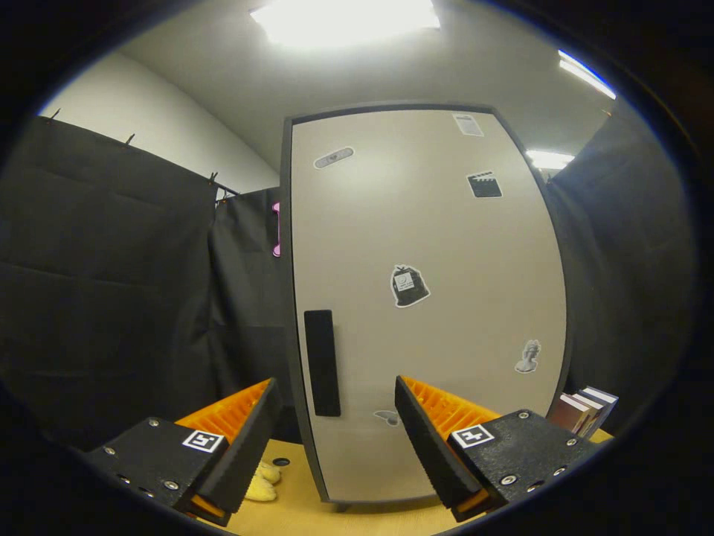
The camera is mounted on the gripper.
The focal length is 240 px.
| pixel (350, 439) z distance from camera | 10 inches |
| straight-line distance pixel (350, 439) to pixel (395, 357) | 6 inches |
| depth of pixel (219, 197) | 50 inches |
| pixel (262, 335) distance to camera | 39 inches |
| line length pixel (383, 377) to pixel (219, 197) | 59 inches |
